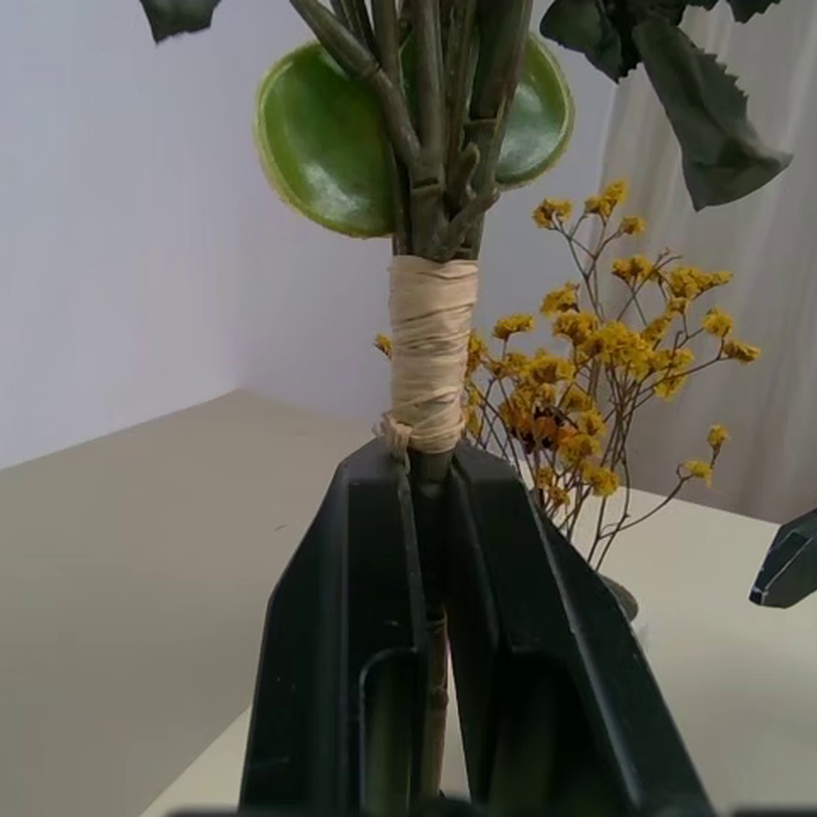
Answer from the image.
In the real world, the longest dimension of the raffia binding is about 24 mm.
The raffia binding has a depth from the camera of 87 mm.
